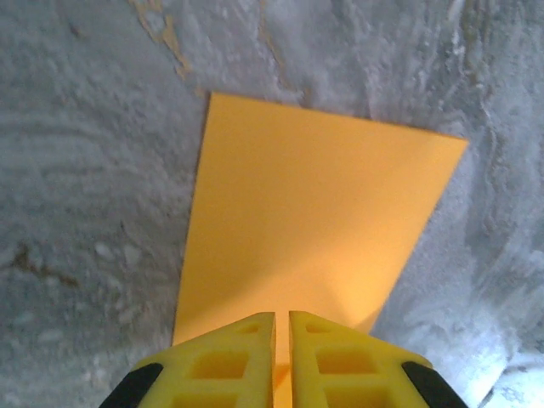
Operator: Which is nearer in depth, pixel [422, 238] or pixel [492, 286]?
Robot: pixel [422, 238]
Operator: Which is nearer in depth, pixel [308, 366] or pixel [439, 59]?
Robot: pixel [308, 366]
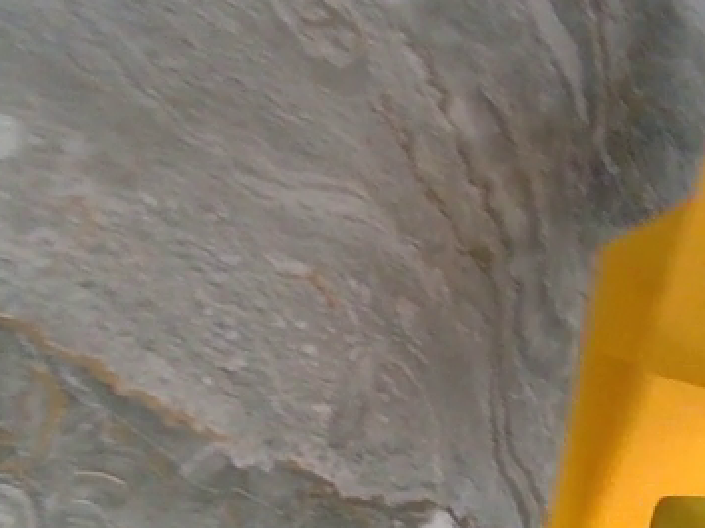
Operator: Which is nearer in depth, pixel [172, 369] or pixel [463, 204]?
Robot: pixel [172, 369]
Operator: Which is nearer in depth, pixel [54, 84] or pixel [528, 449]?
Robot: pixel [54, 84]
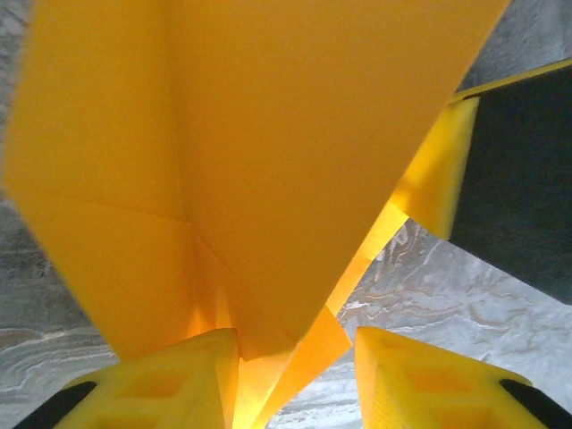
Operator: Which is nearer in depth, pixel [105, 142] or pixel [532, 371]?
Robot: pixel [105, 142]
Operator: Which is nearer in depth, pixel [158, 31] or pixel [402, 207]?
Robot: pixel [158, 31]
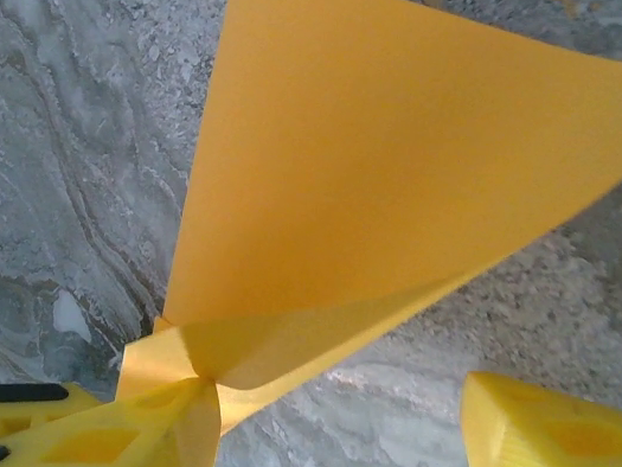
Operator: Which is nearer in depth, pixel [303, 218] or pixel [107, 286]?
Robot: pixel [303, 218]
Operator: Which is nearer in depth, pixel [236, 193] or pixel [549, 218]?
Robot: pixel [549, 218]
